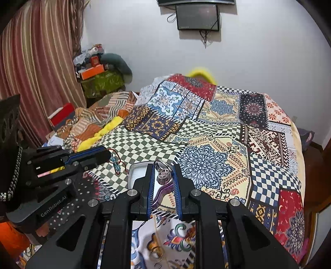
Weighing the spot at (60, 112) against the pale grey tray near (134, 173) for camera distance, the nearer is the pale grey tray near (134, 173).
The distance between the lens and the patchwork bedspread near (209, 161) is 27 cm.
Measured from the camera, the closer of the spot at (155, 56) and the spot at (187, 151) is the spot at (187, 151).
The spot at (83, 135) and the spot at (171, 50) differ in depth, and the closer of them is the spot at (83, 135).
